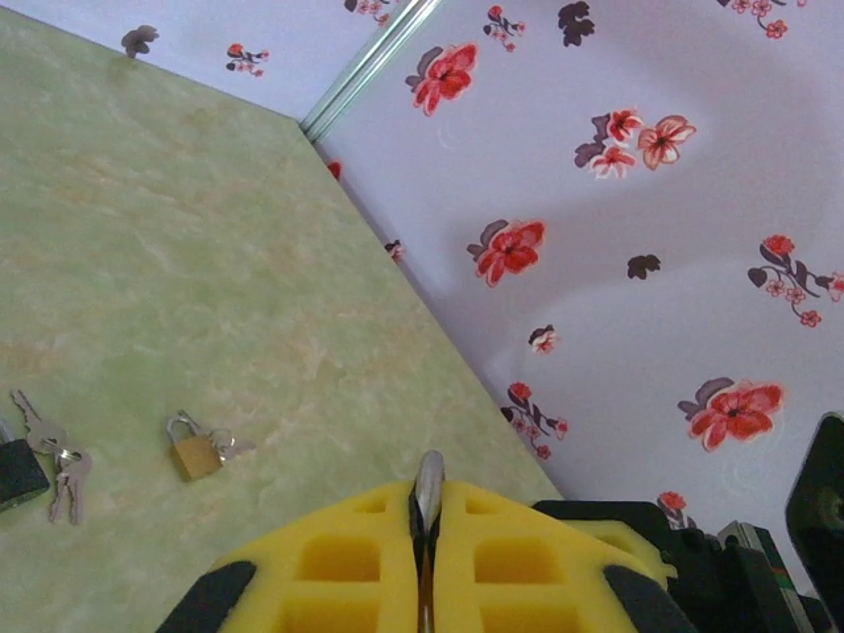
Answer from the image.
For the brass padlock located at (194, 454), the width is 25 mm.
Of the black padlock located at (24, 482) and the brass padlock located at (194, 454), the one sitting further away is the brass padlock.
